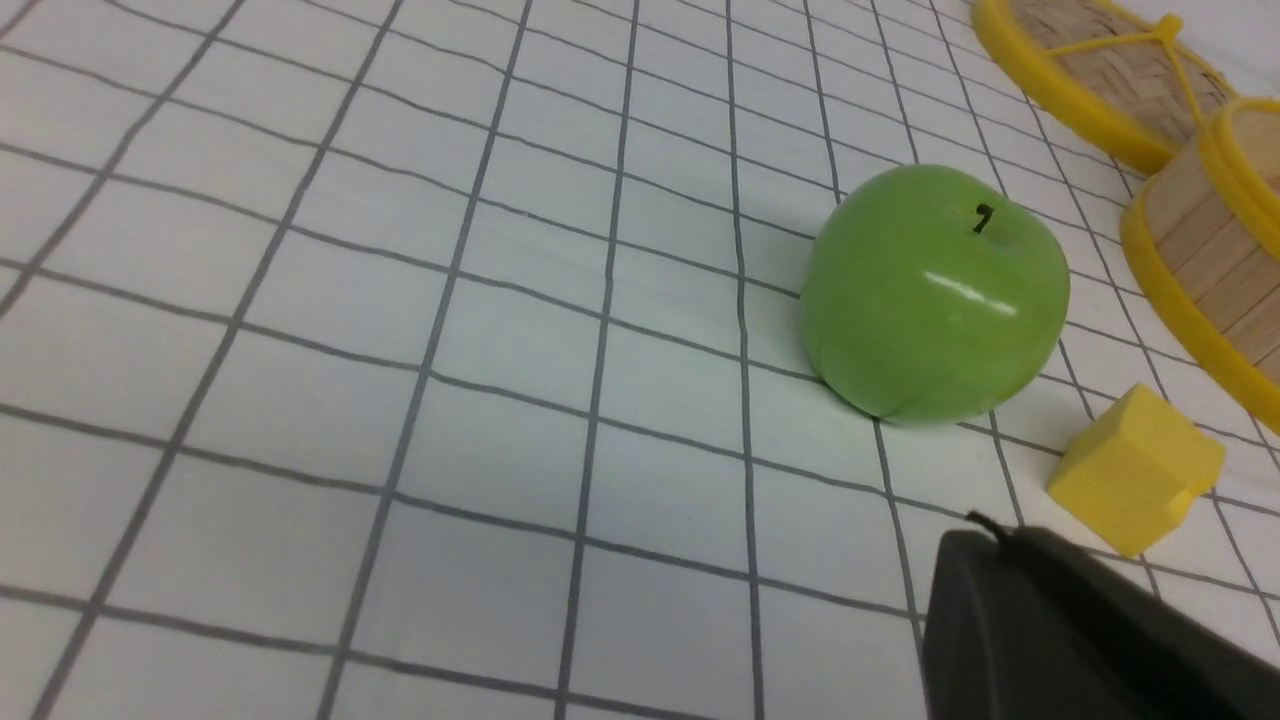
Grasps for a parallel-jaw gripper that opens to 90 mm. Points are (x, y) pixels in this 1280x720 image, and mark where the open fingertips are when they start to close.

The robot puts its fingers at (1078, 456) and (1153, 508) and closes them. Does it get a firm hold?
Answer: No

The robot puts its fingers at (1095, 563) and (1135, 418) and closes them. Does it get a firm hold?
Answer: Yes

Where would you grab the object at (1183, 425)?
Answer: [[1044, 426], [1189, 540]]

